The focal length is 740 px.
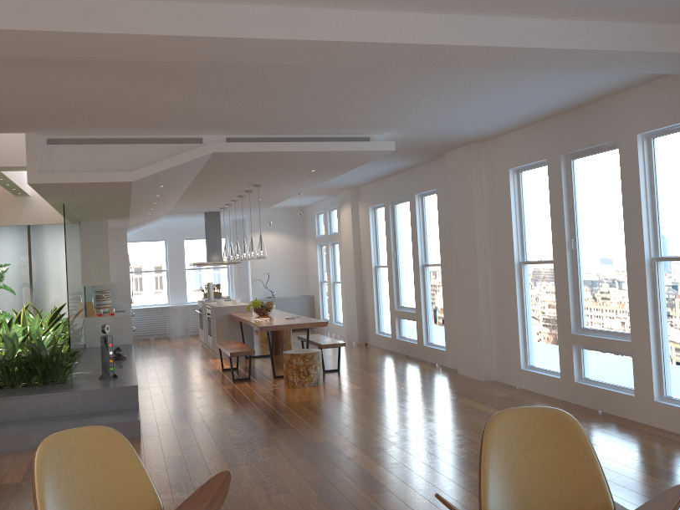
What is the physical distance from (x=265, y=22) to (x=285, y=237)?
1283cm

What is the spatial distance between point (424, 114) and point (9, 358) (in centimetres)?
487

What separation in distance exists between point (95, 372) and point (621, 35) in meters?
6.36

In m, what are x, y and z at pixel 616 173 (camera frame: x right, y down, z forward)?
(2.36, -0.70, 6.30)

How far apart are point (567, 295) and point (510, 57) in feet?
10.3

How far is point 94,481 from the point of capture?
11.1 feet

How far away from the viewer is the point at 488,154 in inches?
327

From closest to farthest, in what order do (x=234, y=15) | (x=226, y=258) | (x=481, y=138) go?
(x=234, y=15), (x=481, y=138), (x=226, y=258)

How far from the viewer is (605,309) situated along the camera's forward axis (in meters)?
6.54

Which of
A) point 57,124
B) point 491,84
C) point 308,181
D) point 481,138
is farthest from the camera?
point 308,181

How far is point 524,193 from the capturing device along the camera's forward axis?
25.7 ft

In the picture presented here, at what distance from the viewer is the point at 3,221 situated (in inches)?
447

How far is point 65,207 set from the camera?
8.49 meters

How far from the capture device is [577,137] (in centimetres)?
667

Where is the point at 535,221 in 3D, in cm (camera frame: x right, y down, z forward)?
(202, -34, 765)

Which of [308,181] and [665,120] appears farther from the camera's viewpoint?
[308,181]

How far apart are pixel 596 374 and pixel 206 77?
4.34m

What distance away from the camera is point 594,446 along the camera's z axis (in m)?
5.43

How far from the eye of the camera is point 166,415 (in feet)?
24.6

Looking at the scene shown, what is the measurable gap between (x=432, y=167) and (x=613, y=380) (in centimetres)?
420

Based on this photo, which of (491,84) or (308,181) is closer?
(491,84)

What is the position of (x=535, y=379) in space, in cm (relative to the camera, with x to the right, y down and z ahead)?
(200, 128, 759)

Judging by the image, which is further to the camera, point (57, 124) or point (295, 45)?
point (57, 124)
